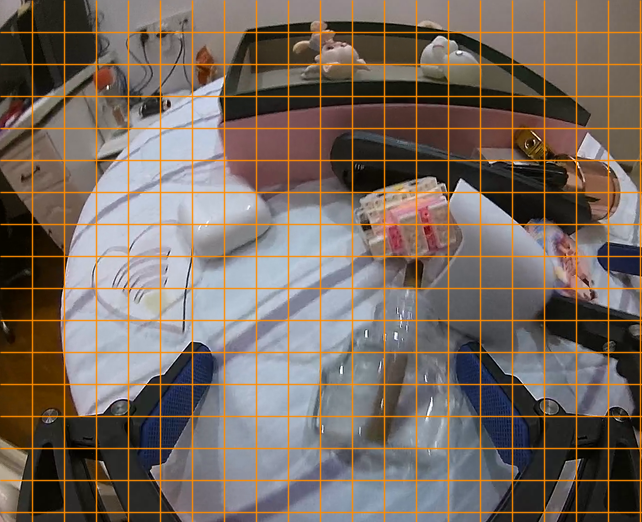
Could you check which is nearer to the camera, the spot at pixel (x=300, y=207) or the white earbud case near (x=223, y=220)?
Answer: the white earbud case near (x=223, y=220)
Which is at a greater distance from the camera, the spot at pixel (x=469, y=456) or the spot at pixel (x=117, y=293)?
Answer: the spot at pixel (x=117, y=293)
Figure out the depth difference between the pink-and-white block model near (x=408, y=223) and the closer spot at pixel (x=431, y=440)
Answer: 2 centimeters
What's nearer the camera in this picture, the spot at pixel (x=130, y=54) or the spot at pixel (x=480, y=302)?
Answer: the spot at pixel (x=480, y=302)
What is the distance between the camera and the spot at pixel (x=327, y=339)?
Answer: 11 centimeters
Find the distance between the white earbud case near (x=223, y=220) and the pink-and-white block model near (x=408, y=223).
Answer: 8 centimeters
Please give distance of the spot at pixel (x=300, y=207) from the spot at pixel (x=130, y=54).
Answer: 125 centimeters
